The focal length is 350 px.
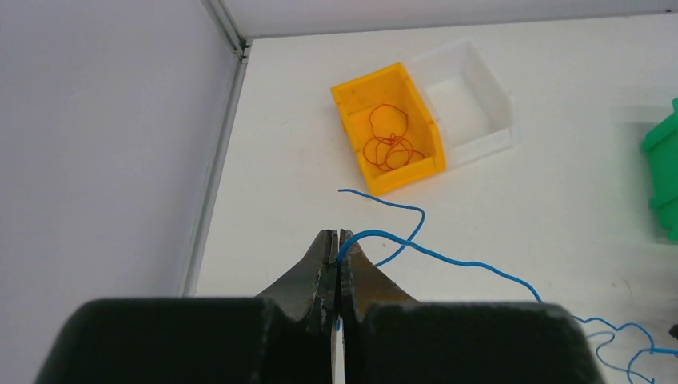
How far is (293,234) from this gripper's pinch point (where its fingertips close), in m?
0.416

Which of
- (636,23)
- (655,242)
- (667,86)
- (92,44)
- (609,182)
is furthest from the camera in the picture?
(636,23)

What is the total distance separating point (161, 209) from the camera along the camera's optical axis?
53.5 cm

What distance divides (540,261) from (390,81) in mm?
346

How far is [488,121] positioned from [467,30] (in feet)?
0.731

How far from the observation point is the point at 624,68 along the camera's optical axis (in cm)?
56.0

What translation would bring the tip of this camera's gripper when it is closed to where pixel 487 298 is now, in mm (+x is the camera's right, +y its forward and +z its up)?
(203, 320, -124)

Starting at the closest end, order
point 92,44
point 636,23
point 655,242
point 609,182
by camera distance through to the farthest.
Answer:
point 92,44 → point 655,242 → point 609,182 → point 636,23

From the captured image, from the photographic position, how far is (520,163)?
53.3cm

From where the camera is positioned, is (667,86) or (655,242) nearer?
(655,242)

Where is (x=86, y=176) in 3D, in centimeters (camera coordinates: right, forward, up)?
(-31.1, 41.5, 2.3)

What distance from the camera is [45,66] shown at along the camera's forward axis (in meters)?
0.365

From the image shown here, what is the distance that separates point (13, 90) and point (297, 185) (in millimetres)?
360

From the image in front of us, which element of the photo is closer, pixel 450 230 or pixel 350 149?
pixel 450 230

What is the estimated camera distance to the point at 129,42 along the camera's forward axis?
468 mm

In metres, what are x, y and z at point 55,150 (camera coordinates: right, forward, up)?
(-0.319, 0.378, 0.051)

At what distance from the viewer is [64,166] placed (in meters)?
0.388

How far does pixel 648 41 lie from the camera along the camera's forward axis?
0.572 meters

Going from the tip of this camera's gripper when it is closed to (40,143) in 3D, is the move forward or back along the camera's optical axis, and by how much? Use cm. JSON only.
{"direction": "forward", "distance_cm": 21.3}

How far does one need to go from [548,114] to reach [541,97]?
3.4 centimetres

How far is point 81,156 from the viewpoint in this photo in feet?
1.339

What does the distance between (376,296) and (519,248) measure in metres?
0.481

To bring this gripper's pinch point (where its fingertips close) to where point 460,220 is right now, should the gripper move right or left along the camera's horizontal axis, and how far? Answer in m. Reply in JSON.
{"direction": "right", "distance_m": 0.181}

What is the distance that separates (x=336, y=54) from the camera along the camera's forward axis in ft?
2.176

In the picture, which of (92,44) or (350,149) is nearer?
(92,44)

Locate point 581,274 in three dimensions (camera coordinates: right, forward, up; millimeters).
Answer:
(326, 457, -107)

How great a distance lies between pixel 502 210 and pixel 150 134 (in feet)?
1.771
